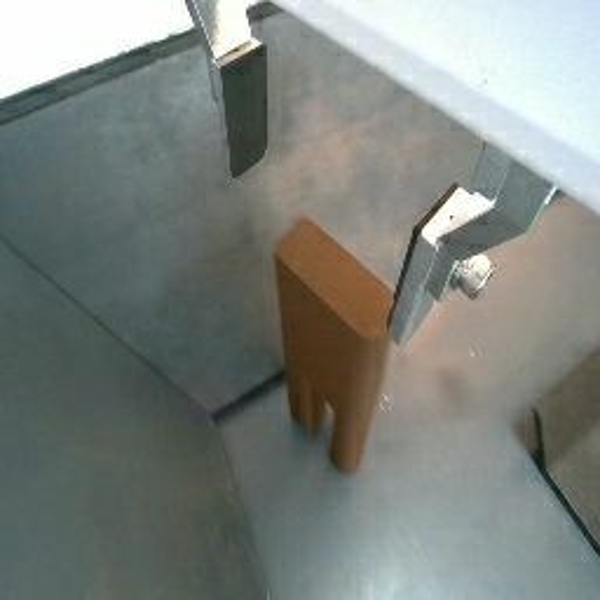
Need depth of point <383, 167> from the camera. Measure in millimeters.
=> Point <383, 167> sits about 318 mm away.
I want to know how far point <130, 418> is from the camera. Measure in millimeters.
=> 235 mm.
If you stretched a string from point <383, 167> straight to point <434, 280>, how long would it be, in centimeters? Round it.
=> Around 22 cm, point to point.
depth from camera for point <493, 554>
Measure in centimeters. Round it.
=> It's roughly 25 cm from the lens.
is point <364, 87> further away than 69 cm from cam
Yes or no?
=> no
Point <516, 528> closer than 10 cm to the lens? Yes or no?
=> no
